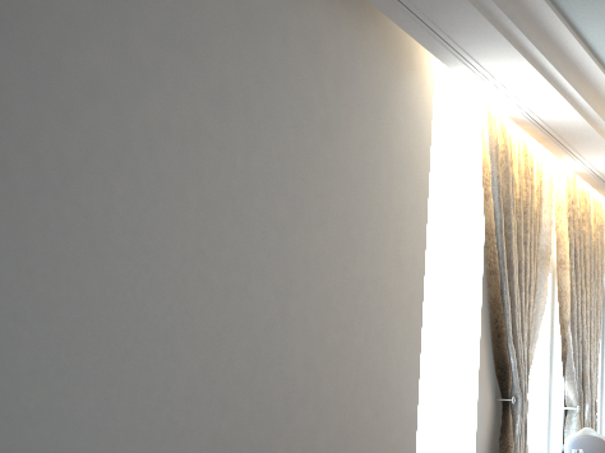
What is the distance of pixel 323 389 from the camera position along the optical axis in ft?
25.2

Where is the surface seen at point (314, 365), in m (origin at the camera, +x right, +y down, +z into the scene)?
(0.08, 0.93, 7.57)

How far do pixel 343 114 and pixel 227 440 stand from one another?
2.59 metres

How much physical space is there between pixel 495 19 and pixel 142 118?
3273 mm

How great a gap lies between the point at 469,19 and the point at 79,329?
13.0 ft

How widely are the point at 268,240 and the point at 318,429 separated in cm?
141

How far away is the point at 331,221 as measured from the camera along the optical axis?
308 inches

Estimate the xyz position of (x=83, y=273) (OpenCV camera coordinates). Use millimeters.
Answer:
(-1049, 229, 5573)

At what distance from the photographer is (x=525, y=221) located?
36.6 feet

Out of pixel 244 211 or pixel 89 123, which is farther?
pixel 244 211

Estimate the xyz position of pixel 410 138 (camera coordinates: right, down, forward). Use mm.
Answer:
(868, -708, 9064)

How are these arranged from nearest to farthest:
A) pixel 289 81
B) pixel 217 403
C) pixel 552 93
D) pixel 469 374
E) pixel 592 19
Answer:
pixel 217 403
pixel 289 81
pixel 592 19
pixel 552 93
pixel 469 374

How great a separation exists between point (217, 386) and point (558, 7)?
3989mm

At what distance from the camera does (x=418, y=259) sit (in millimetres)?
9136

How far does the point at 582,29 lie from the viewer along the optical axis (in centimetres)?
886

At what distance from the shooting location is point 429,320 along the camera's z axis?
419 inches

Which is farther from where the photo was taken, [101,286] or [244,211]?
[244,211]

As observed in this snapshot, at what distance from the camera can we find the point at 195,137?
643 centimetres

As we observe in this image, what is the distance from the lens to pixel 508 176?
422 inches

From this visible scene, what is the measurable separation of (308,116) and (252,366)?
5.77 ft

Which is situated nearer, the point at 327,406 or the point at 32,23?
the point at 32,23

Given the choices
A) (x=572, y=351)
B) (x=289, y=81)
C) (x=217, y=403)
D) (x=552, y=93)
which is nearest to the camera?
(x=217, y=403)

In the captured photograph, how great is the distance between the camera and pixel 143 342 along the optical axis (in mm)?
5969
